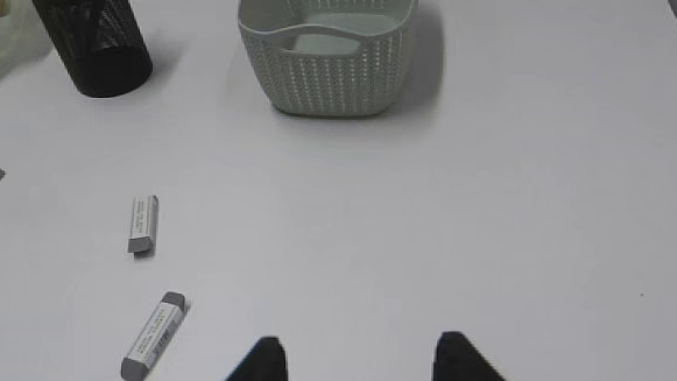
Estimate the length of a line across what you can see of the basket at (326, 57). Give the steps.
Real size ≈ 13.8 cm
Opposite edges: (249, 58), (410, 58)
Size in the image = 410 − 249 = 161 px
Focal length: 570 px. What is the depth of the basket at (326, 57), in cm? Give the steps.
Distance = focal length × real size / size in the image = 570 × 13.8 / 161 = 48.9 cm
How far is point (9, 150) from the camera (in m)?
0.52
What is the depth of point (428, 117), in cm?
51.6
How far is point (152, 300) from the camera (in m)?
0.41
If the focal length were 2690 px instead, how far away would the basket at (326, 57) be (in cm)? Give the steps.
Distance = focal length × real size / size in the image = 2690 × 13.8 / 161 = 230.6 cm
